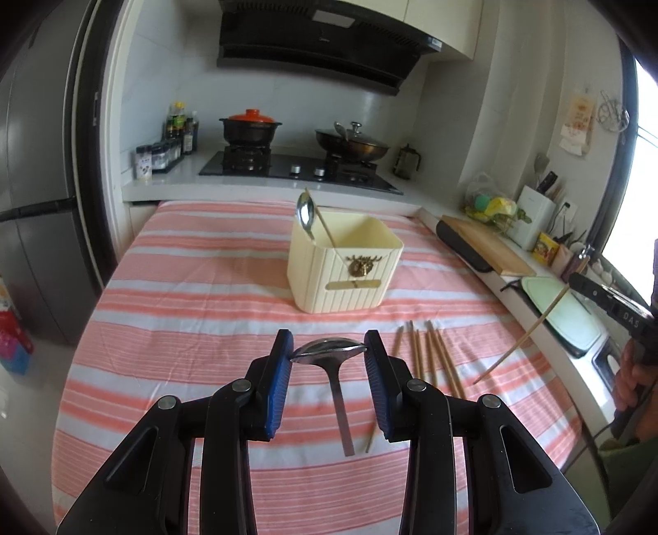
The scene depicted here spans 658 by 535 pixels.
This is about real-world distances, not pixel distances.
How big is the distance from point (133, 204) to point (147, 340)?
57.8cm

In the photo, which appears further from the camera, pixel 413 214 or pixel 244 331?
pixel 413 214

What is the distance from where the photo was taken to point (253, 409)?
70 mm

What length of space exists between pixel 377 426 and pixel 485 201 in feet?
3.12

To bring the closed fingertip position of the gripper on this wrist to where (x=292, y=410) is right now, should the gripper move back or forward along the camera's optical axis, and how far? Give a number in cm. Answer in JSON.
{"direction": "forward", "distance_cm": 13.7}

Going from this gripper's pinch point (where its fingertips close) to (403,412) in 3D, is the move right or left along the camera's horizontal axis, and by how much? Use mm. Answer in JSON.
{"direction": "right", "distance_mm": 24}

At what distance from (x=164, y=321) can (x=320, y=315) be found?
24.9cm

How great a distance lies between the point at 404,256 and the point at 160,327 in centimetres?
55.6

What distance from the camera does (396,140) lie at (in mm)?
1257

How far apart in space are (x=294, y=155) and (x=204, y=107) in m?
0.53

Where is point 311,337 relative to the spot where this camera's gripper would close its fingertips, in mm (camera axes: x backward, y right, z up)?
(-235, -23, -61)

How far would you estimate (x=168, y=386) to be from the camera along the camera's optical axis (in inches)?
9.63

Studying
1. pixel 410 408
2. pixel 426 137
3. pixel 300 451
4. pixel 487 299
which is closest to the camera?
pixel 410 408

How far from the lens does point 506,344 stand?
42.3 cm

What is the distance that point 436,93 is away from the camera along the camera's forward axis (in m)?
0.98

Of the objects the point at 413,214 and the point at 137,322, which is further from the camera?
the point at 413,214

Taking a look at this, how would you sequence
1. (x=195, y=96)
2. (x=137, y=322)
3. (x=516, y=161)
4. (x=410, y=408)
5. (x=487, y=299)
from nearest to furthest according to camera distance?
(x=410, y=408), (x=137, y=322), (x=487, y=299), (x=516, y=161), (x=195, y=96)

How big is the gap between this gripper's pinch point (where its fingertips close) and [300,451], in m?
0.19

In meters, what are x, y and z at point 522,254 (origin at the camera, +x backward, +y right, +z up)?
(-0.761, 0.744, 0.067)

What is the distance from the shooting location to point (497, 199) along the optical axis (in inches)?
31.34

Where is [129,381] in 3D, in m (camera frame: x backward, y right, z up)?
(-0.227, -0.249, -0.138)

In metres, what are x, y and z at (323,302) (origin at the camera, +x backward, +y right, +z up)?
(-0.398, -0.006, -0.046)

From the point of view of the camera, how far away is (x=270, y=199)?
0.72 m

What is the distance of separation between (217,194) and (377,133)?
0.96 metres

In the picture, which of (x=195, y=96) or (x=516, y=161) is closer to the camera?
(x=516, y=161)

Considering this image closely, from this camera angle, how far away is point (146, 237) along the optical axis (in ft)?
1.55

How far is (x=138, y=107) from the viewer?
0.53 m
